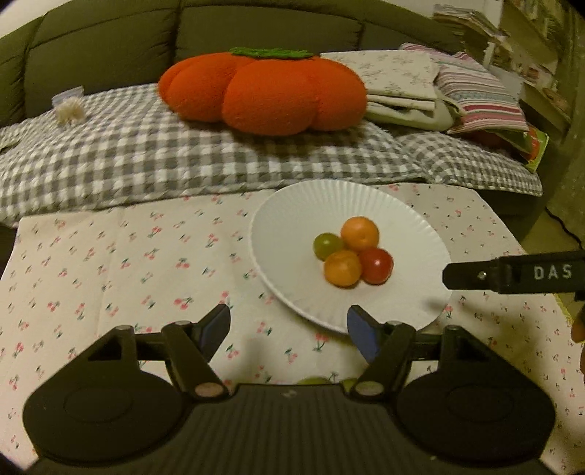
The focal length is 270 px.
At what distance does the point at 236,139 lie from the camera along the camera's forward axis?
36.3 centimetres

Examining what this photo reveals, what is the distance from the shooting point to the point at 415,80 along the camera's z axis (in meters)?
0.510

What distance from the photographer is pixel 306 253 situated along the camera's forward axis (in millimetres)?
283

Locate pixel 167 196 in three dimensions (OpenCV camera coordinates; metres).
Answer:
(-0.158, -0.065, 0.326)

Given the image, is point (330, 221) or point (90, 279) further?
point (330, 221)

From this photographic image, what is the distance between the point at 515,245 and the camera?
0.346 metres

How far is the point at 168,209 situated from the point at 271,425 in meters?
0.324

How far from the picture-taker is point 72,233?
0.272m

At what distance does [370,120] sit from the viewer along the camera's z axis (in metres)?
0.567

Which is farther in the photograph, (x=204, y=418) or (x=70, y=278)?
(x=70, y=278)

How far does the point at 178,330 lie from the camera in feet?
0.306

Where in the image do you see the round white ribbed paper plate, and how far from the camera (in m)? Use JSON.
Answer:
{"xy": [285, 219], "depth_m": 0.292}

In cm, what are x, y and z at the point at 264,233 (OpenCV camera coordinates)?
(-2.4, -1.2, 26.3)

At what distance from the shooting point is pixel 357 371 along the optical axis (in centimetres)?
20.6

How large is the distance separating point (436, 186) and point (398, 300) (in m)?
0.273

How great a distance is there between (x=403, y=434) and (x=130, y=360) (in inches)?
2.97

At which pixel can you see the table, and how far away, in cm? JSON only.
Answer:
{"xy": [110, 263], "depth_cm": 25.3}

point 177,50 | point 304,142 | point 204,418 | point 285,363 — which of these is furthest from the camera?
point 177,50

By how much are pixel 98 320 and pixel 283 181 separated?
0.282 metres
